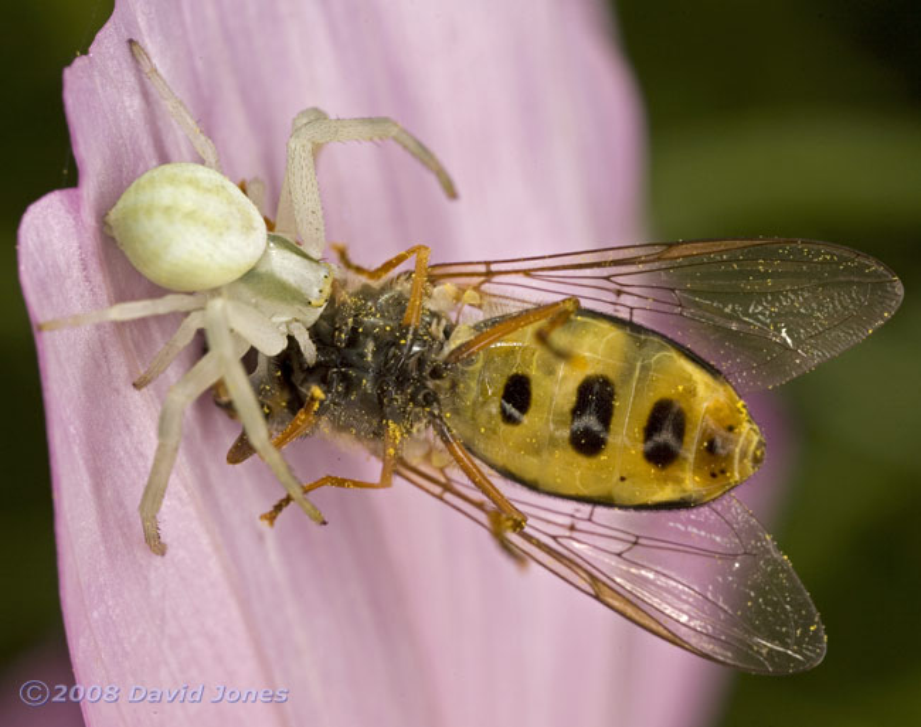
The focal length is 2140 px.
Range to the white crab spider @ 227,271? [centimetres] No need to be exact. 5 cm.
